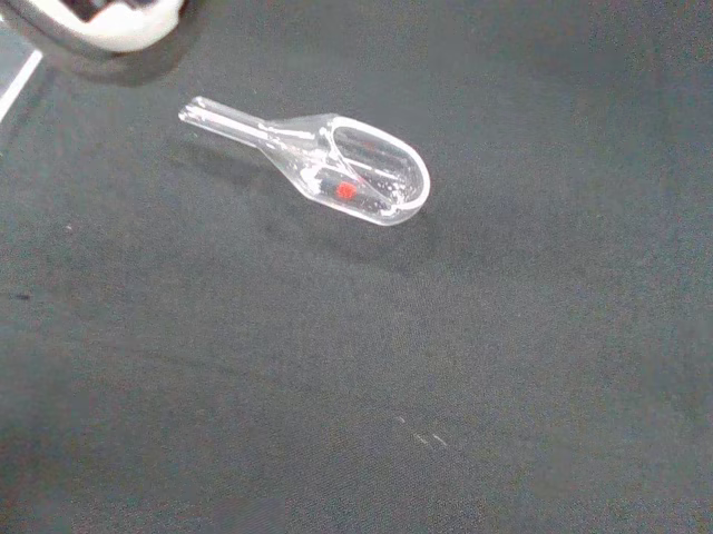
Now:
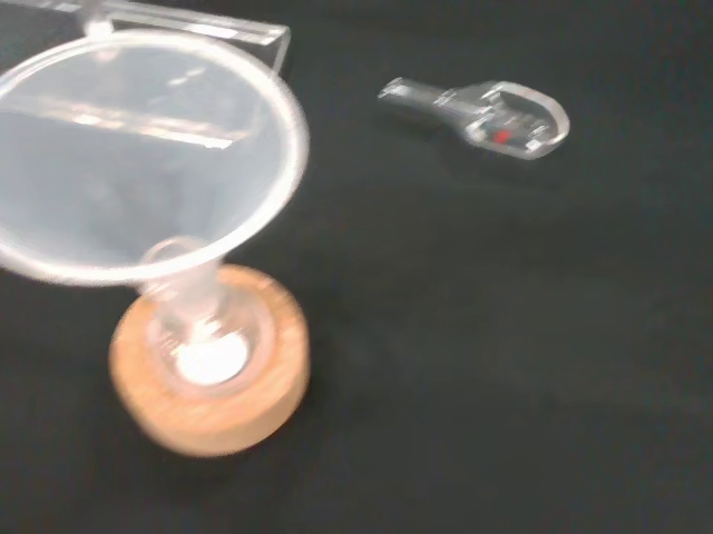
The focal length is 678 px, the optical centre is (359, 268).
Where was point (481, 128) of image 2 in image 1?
[317, 176]
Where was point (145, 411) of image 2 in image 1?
out of view
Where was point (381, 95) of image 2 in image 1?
[183, 115]
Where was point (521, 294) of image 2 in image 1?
[336, 431]
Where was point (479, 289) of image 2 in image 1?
[274, 422]
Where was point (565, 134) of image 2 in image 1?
[424, 197]
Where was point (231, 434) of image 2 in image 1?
out of view
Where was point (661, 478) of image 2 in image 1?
out of view
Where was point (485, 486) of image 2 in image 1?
out of view
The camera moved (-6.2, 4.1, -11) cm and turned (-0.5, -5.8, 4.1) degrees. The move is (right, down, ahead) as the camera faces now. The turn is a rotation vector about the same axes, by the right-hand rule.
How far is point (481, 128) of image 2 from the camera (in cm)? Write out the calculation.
Match in image 1: (317, 176)
Lens distortion: small
Corrected for the turn = (317, 176) rotated by (0.5, 5.8, -4.1) degrees = (379, 171)
Disparity in x = 379 - 481 = -102 px
Pixels from centre = 379 - 359 = 20 px
Depth = (focal length · move right - pixels from centre · move ahead) / disparity = (678 · (-6.2) - 20 · (-11)) / (-102) = (-4203.6 - (-220)) / (-102) = -3983.6 / (-102) = 39.1 cm
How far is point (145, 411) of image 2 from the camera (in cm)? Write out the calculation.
Match in image 1: out of view, so can't triangulate
Estimated depth ≈ 27.3 cm
